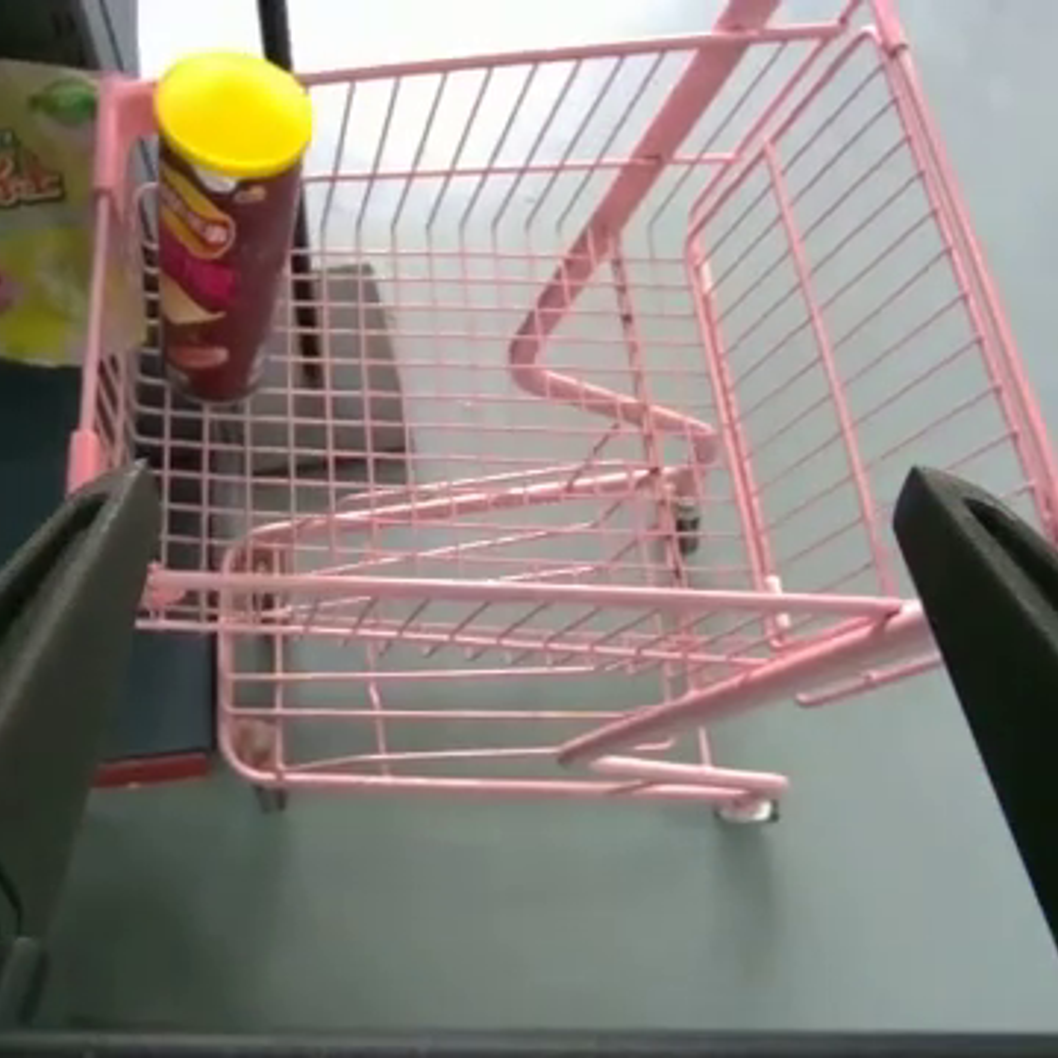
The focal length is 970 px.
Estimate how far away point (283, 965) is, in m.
1.050
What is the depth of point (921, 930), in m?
1.129
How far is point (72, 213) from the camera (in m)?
0.621
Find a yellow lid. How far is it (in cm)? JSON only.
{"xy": [233, 101], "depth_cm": 42.5}
